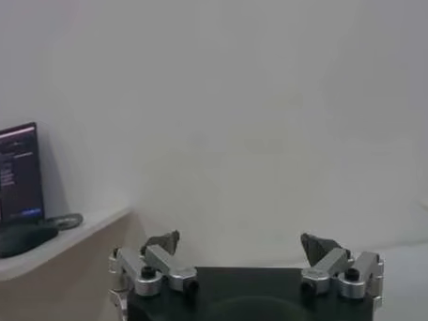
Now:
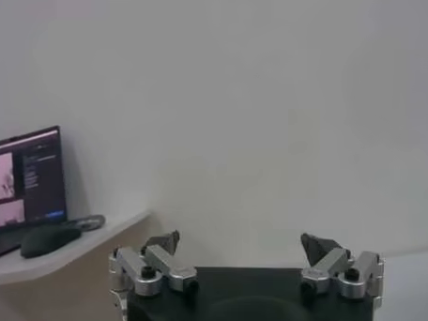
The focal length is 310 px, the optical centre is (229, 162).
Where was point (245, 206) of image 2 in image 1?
[224, 204]
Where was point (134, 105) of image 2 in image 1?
[113, 103]
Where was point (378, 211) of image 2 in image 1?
[352, 210]
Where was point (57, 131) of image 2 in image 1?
[34, 128]
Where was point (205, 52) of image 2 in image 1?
[184, 51]
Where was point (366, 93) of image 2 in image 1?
[341, 95]
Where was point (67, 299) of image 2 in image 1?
[45, 297]
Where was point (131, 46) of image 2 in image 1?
[111, 43]
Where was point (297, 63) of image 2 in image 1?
[275, 64]
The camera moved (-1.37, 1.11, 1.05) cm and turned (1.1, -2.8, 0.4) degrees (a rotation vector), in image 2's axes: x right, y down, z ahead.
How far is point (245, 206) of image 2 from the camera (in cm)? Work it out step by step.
Match in image 1: (224, 204)
Lens distortion: small
With the camera's turn undone = (224, 204) rotated by (-1.1, 2.8, -0.4) degrees = (239, 210)
Parallax in x = 239 - 245 = -6 px, too small to triangulate
Estimated depth ≈ 72.6 cm
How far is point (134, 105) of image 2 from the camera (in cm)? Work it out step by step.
Match in image 1: (113, 103)
Lens distortion: small
With the camera's turn undone = (113, 103) rotated by (-1.1, 2.8, -0.4) degrees = (130, 111)
Parallax in y = 111 - 105 = 6 px, too small to triangulate
Estimated depth ≈ 76.6 cm
